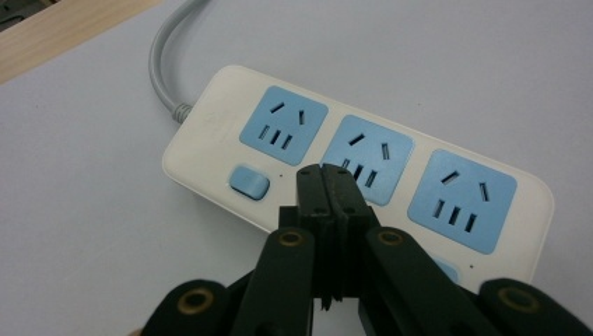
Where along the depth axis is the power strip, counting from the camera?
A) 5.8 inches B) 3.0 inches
A)
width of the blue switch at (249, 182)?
0.4 inches.
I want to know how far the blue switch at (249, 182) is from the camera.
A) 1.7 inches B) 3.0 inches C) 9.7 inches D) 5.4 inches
D)
